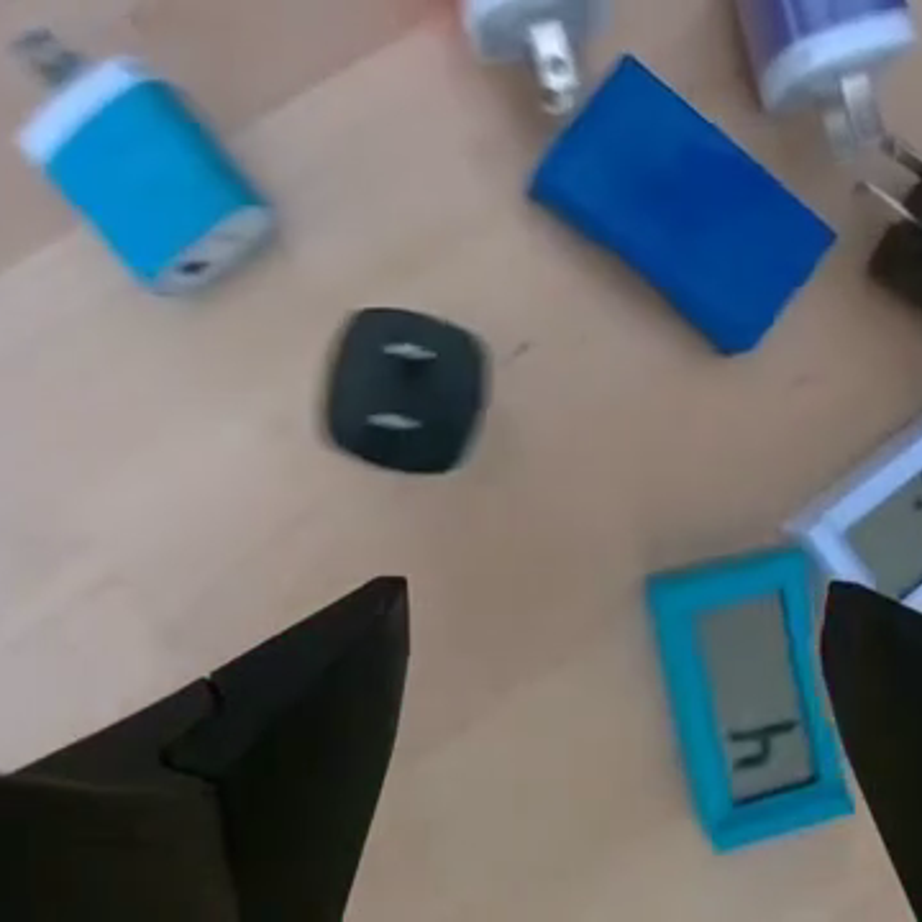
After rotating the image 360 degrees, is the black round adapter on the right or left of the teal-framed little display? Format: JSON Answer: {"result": "left"}
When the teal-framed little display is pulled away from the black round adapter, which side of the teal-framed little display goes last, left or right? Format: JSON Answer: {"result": "left"}
